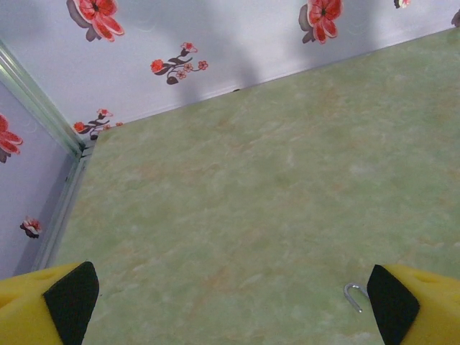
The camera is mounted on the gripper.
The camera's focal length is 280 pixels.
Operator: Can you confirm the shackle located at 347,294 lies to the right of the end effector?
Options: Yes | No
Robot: Yes
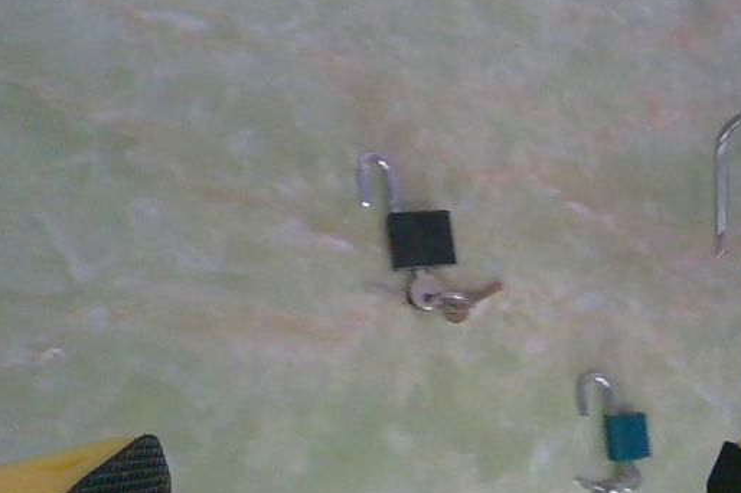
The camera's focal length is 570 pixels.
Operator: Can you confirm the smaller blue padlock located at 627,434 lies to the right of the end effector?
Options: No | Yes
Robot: Yes
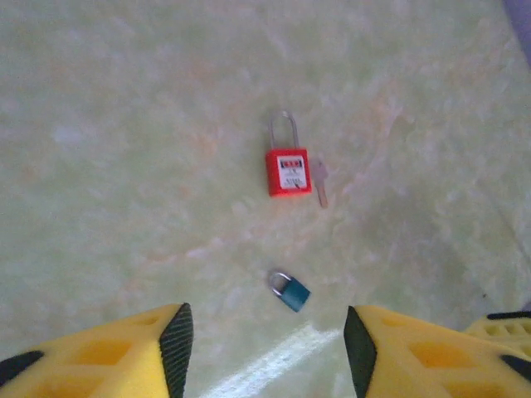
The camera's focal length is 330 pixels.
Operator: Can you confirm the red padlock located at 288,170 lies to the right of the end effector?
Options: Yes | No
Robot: Yes
